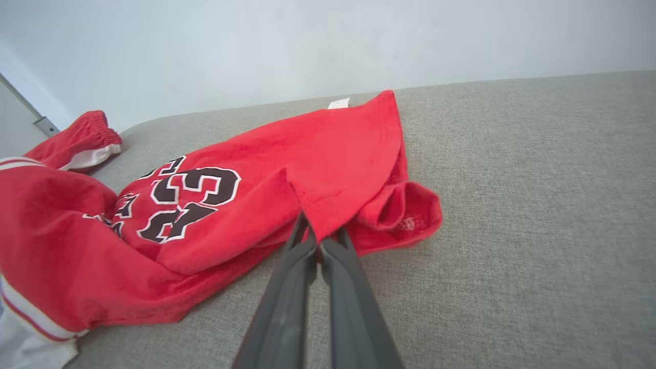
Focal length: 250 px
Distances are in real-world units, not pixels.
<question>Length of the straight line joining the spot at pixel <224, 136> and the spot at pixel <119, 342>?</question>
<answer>about 23.3 cm</answer>
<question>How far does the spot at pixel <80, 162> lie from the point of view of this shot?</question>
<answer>about 33.6 cm</answer>
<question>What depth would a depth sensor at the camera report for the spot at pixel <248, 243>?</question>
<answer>about 15.2 cm</answer>
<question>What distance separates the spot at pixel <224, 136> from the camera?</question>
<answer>about 32.4 cm</answer>
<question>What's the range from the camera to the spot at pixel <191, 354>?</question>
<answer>about 14.8 cm</answer>
